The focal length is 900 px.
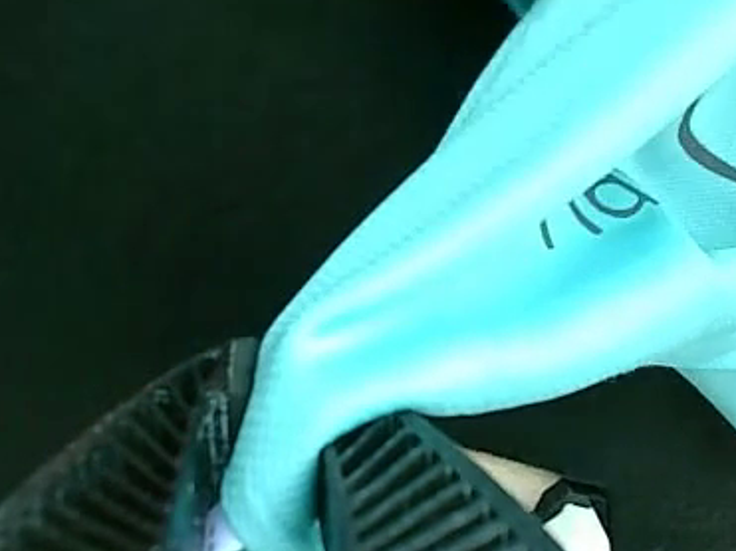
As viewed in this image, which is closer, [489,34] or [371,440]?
[371,440]

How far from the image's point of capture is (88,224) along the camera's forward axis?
24.1cm

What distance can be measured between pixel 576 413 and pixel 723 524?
0.074 meters

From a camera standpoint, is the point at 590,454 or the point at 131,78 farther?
the point at 590,454

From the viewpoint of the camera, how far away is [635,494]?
0.315m

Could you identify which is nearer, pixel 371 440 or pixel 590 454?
pixel 371 440

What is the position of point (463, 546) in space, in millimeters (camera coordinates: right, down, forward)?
(10, 27, 93)

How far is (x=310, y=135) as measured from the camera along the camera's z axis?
229 mm

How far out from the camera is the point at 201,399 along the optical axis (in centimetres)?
11.5

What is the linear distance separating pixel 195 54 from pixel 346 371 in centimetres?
12.8

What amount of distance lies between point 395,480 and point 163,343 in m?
0.171

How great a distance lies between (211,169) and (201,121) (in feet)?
0.043

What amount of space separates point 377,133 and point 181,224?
2.30 inches

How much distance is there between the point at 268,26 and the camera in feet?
0.706

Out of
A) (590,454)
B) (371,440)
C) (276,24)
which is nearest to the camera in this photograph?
(371,440)

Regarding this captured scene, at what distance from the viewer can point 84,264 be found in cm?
24.7

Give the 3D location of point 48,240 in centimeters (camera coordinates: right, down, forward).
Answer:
(-8.7, -0.9, 24.3)

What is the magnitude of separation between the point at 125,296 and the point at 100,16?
0.257 ft

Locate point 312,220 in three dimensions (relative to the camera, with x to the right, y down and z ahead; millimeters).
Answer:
(-15, -15, 241)

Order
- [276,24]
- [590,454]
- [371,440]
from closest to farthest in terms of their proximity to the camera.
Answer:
[371,440] < [276,24] < [590,454]

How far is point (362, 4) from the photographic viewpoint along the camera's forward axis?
216mm

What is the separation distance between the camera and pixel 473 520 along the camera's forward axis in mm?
97

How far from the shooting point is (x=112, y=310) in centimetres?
25.5
